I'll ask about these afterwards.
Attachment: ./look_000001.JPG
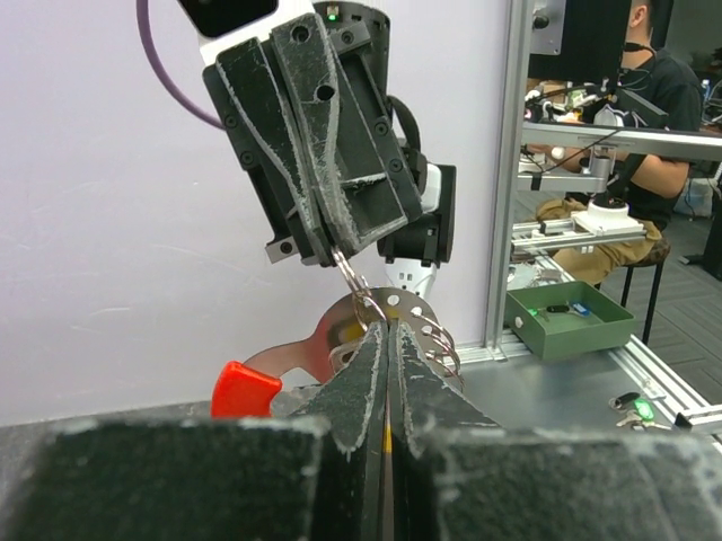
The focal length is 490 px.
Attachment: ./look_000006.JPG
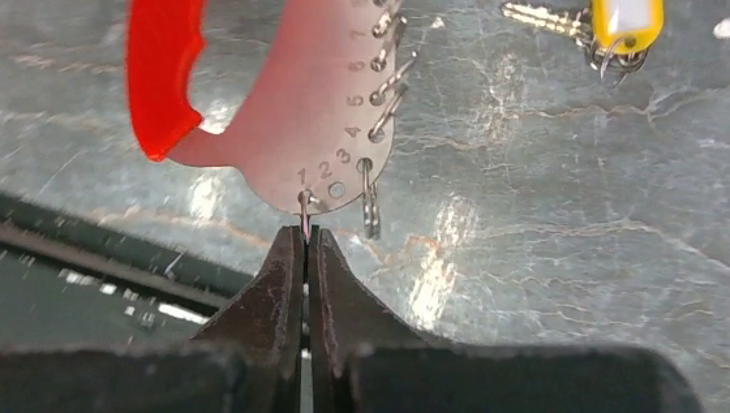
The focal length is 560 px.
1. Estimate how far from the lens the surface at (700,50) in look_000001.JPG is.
about 155.1 inches
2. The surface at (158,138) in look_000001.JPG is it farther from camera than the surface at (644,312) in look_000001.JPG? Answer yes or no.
no
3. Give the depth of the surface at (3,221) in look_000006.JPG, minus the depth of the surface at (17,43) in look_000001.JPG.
-15.9 inches
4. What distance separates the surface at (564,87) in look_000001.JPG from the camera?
about 34.5 inches
